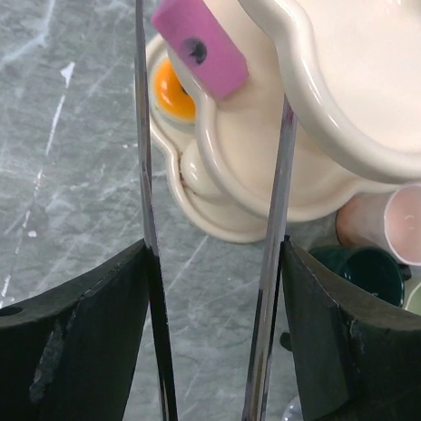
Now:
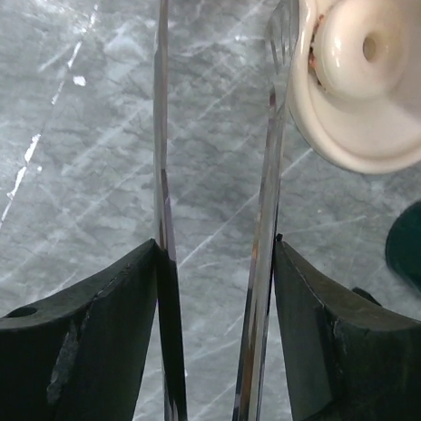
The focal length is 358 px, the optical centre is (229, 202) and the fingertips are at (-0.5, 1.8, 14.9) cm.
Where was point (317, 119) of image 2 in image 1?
[198, 213]
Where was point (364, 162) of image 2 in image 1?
[247, 235]
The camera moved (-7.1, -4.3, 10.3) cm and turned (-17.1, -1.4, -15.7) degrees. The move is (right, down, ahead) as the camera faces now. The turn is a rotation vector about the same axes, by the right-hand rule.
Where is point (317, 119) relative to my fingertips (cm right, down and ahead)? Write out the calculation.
Match in image 1: (198, 213)
Lens distortion: small
With the camera's turn undone = (198, 213) rotated by (17.1, 1.4, 15.7) degrees = (219, 97)
Parallax in x = 219 - 317 = -98 px
Pixels from centre = 219 - 229 = -10 px
Depth = (focal length * move right - pixels from centre * move ahead) / parallax = (358 * (-7.1) - (-10) * 10.3) / (-98) = (-2541.8 - (-103)) / (-98) = -2438.8 / (-98) = 24.9 cm
Right of the camera = (x - centre x) * depth / focal length = (317 - 229) * 24.9 / 358 = 6.1 cm
Down from the camera = (y - centre y) * depth / focal length = (119 - 202) * 24.9 / 358 = -5.8 cm
From the fingertips = (right, down, depth) - fingertips = (6.1, -5.8, 24.9) - (-0.5, 1.8, 14.9) = (6.6, -7.6, 10.0) cm
Would closing now pinch that exact spot? no
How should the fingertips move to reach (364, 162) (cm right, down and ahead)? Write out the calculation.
Match in image 1: (247, 235)
Lens distortion: small
With the camera's turn undone = (247, 235) rotated by (17.1, 1.4, 15.7) degrees = (261, 133)
Parallax in x = 261 - 364 = -103 px
Pixels from centre = 261 - 229 = 32 px
Depth = (focal length * move right - pixels from centre * move ahead) / parallax = (358 * (-7.1) - 32 * 10.3) / (-103) = (-2541.8 - 329.6) / (-103) = -2871.4 / (-103) = 27.9 cm
Right of the camera = (x - centre x) * depth / focal length = (364 - 229) * 27.9 / 358 = 10.5 cm
Down from the camera = (y - centre y) * depth / focal length = (162 - 202) * 27.9 / 358 = -3.1 cm
From the fingertips = (right, down, depth) - fingertips = (10.5, -3.1, 27.9) - (-0.5, 1.8, 14.9) = (11.0, -4.9, 13.0) cm
Would closing now pinch that exact spot? no
